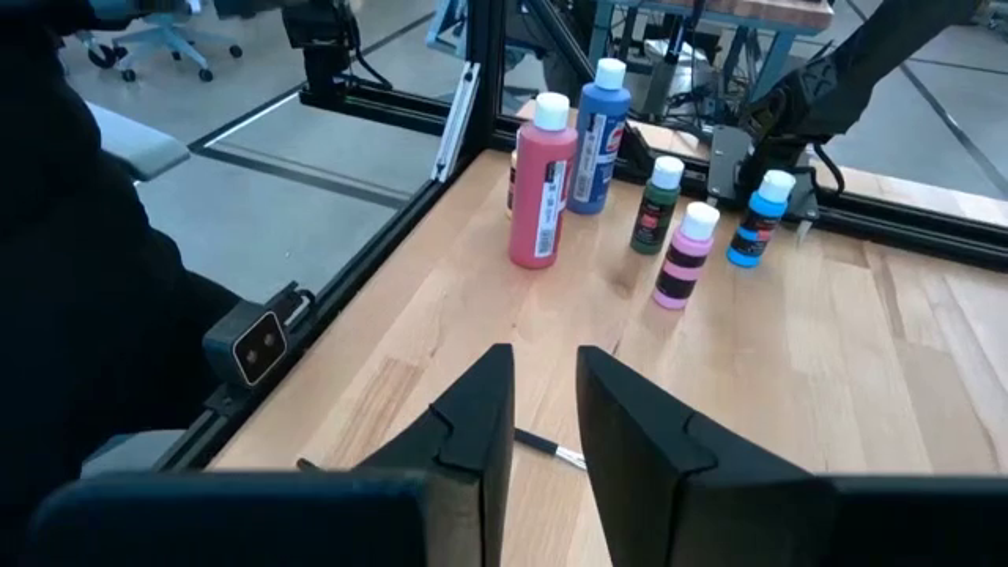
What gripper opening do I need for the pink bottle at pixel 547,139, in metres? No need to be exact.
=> Around 0.05 metres, I'd say.
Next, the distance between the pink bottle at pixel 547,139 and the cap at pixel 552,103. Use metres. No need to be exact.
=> It's about 0.03 metres.
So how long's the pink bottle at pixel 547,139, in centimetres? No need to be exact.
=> It comes to about 16 centimetres.
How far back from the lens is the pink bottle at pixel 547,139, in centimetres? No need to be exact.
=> 42 centimetres or so.
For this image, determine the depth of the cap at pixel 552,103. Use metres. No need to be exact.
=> Depth: 0.42 metres.
